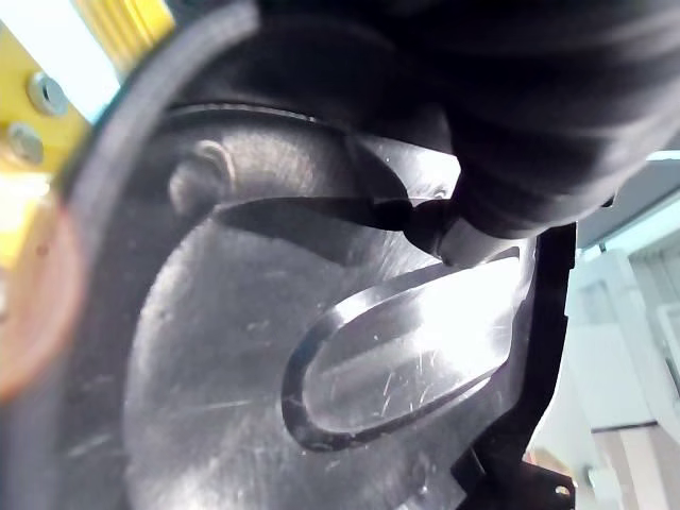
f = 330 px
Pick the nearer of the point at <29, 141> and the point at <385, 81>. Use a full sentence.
Comparing the point at <29, 141> with the point at <385, 81>, the nearer to the camera is the point at <385, 81>.

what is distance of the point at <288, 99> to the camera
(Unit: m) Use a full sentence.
The point at <288, 99> sits 0.099 meters from the camera.

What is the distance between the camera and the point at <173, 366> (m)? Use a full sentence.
Along the camera's viewing axis, the point at <173, 366> is 0.127 meters out.

